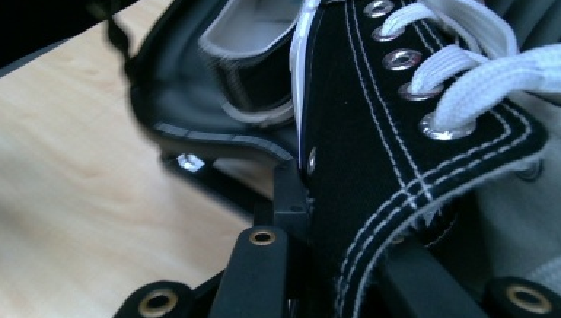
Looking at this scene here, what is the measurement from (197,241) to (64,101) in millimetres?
254

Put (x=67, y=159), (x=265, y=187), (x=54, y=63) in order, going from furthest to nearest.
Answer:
(x=54, y=63) > (x=67, y=159) > (x=265, y=187)

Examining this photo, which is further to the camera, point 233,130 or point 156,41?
point 156,41

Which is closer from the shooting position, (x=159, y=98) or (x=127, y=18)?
(x=159, y=98)

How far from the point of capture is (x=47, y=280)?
10.36 inches

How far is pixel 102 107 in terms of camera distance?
377 mm

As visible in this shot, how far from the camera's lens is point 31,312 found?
249 millimetres

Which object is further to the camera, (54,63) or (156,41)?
(54,63)

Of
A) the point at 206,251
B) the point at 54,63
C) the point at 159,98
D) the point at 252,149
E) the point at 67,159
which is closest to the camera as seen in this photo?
the point at 252,149

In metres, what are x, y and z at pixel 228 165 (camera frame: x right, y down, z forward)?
(-0.054, 0.007, 0.328)

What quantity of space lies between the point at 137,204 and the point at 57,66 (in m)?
0.255

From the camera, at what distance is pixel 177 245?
0.282 meters

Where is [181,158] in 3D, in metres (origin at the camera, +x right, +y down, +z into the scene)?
(-0.101, -0.001, 0.323)

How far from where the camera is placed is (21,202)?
30.5 centimetres

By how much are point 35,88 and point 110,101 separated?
10.1 cm

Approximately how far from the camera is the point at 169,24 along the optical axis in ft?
0.861

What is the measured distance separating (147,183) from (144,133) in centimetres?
10.4

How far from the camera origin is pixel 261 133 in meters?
0.211

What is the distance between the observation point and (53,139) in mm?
349

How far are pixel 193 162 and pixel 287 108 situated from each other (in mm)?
163

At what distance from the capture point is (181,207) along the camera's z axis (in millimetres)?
303

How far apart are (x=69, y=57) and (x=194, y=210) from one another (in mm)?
303

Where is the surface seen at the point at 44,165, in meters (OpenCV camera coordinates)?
(-0.246, 0.007, 0.329)
